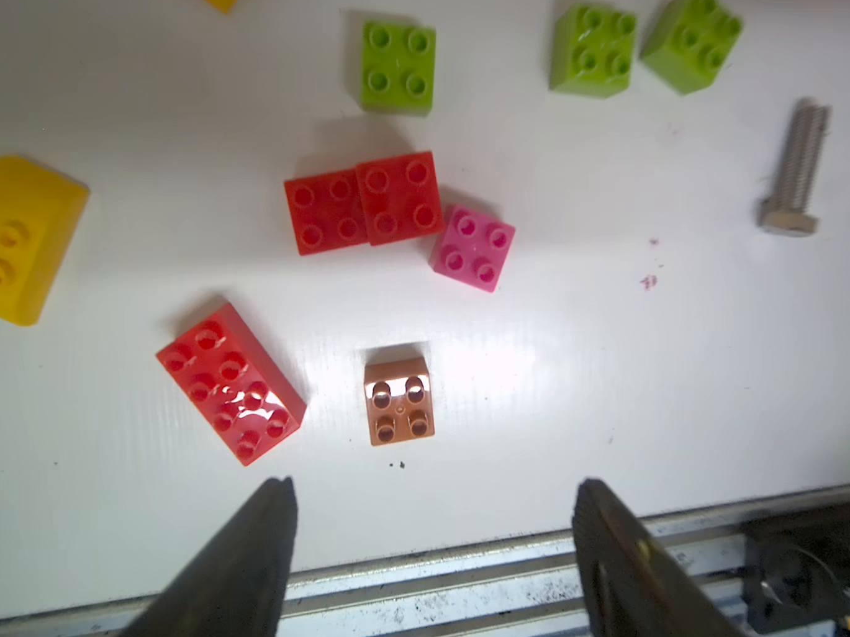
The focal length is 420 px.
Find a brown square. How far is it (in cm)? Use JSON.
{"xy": [397, 403], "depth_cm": 19.9}
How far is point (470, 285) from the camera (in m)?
0.209
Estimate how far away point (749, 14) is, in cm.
20.7
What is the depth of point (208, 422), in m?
0.182
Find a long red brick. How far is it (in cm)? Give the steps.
Location: (230, 385)
Edges: (191, 328), (280, 443)
Apparent size = sqrt((280 - 191)**2 + (443 - 328)**2) = 145 px
Physical size ~ 6.1 cm
Distance from the camera = focal length * physical size / apparent size = 420 * 6.1 / 145 = 17.7 cm
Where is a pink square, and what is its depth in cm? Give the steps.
Location: (472, 246)
Edges: (460, 282), (483, 213)
Apparent size = sqrt((483 - 460)**2 + (282 - 213)**2) = 73 px
Physical size ~ 3.1 cm
Distance from the camera = focal length * physical size / apparent size = 420 * 3.1 / 73 = 17.8 cm
